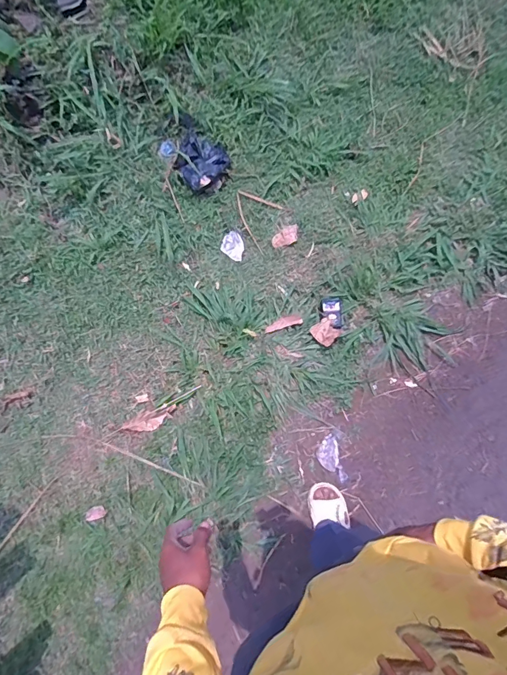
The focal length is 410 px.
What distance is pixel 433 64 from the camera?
1784 millimetres

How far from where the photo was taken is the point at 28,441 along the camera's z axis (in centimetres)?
139.8

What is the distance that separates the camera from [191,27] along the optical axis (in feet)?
5.57

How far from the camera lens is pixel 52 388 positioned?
1.44 m

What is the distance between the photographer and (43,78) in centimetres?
156.8

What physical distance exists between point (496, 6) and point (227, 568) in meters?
2.61

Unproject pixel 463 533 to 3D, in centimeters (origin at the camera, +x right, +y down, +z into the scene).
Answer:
(25.2, 23.7, 48.8)

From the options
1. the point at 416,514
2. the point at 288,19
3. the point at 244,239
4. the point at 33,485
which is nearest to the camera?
the point at 416,514

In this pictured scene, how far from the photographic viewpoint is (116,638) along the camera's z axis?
1196 millimetres

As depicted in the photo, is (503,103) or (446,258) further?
(503,103)

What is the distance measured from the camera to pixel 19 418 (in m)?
1.41

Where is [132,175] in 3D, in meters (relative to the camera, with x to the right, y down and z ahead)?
(-0.474, -0.632, 1.583)

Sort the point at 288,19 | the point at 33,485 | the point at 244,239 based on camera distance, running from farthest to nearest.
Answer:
the point at 288,19 → the point at 244,239 → the point at 33,485

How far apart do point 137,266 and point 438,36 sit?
1.70 meters

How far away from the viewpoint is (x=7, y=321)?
4.741 feet

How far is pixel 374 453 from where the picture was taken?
1.31m

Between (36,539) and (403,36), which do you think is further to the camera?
(403,36)

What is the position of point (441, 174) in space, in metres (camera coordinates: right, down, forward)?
(0.750, -0.651, 1.620)

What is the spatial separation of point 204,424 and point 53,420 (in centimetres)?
53.5

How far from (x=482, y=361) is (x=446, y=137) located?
37.84 inches

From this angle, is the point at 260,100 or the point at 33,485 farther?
the point at 260,100

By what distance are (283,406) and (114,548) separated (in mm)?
694

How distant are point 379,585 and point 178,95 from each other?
6.049ft
